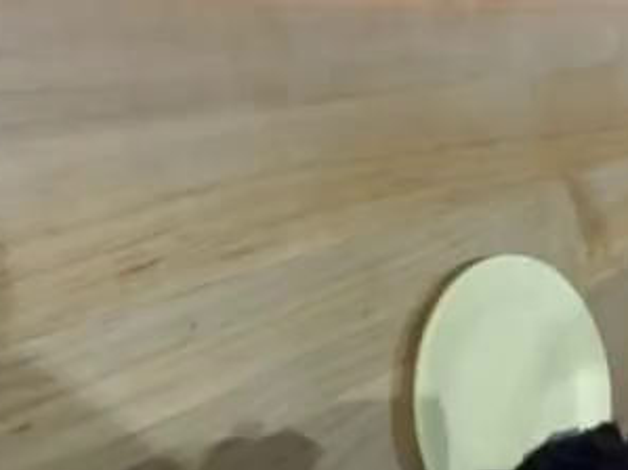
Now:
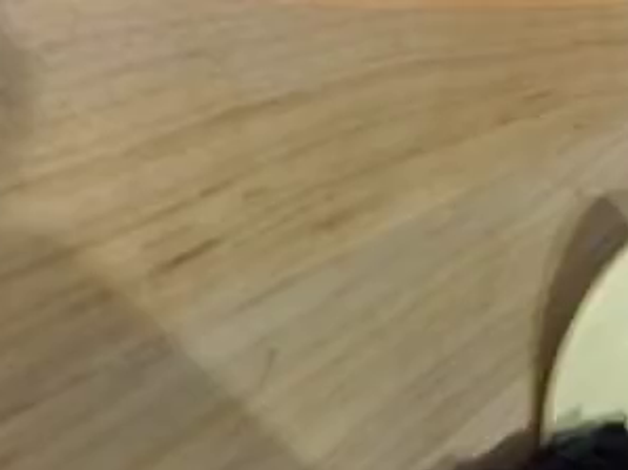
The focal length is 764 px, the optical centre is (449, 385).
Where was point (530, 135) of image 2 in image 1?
[401, 205]
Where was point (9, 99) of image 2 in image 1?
[46, 191]
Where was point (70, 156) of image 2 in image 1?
[75, 216]
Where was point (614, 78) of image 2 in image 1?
[485, 167]
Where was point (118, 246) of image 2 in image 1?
[100, 260]
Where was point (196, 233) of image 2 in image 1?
[145, 256]
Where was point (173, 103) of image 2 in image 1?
[132, 191]
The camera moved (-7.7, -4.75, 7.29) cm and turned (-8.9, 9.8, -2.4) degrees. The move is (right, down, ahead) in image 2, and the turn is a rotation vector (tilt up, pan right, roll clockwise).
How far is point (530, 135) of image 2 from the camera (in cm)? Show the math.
Same point in image 1: (401, 205)
Lens distortion: small
Without the rotation = (401, 205) rotated by (8.9, -9.8, 2.4) degrees = (272, 62)
Disparity in x = 272 - 530 = -258 px
Pixels from centre = 272 - 449 = -177 px
Depth = (focal length × move right - pixels from centre × move ahead) / disparity = (764 × (-7.7) - (-177) × 7.29) / (-258) = (-5882.8 - (-1290.33)) / (-258) = -4592.47 / (-258) = 17.8 cm
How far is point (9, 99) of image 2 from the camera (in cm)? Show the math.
Same point in image 1: (46, 191)
Lens distortion: small
Without the rotation = (46, 191) rotated by (8.9, -9.8, 2.4) degrees = (-159, 2)
Disparity in x = -159 - 9 = -168 px
Pixels from centre = -159 - 449 = -608 px
Depth = (focal length × move right - pixels from centre × move ahead) / disparity = (764 × (-7.7) - (-608) × 7.29) / (-168) = (-5882.8 - (-4432.32)) / (-168) = -1450.48 / (-168) = 8.6 cm
